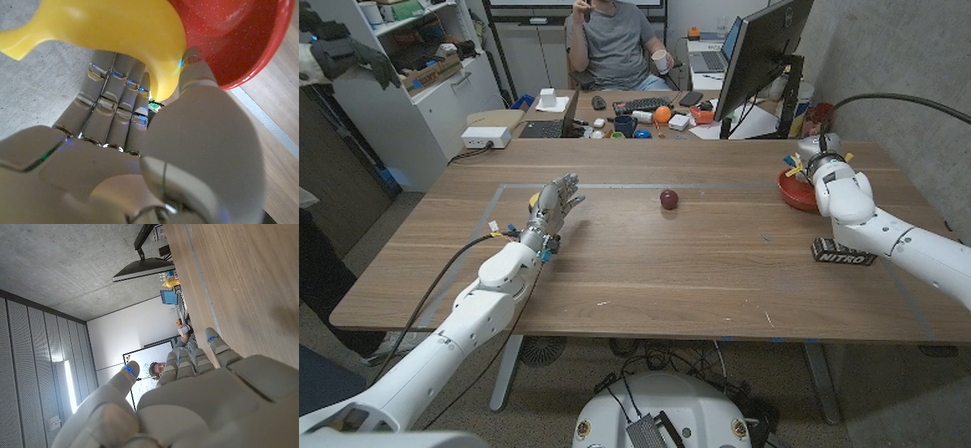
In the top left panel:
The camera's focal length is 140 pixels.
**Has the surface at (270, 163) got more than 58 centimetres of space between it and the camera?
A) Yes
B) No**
B)

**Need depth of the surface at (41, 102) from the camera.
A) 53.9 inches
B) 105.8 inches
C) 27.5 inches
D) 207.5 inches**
C)

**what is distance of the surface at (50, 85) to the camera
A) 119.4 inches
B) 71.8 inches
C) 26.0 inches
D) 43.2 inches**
C)

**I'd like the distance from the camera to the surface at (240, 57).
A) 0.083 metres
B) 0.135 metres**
B)

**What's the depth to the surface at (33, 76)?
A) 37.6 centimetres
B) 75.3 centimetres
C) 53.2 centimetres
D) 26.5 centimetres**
C)

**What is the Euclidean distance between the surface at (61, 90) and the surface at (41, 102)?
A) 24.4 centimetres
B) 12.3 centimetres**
B)

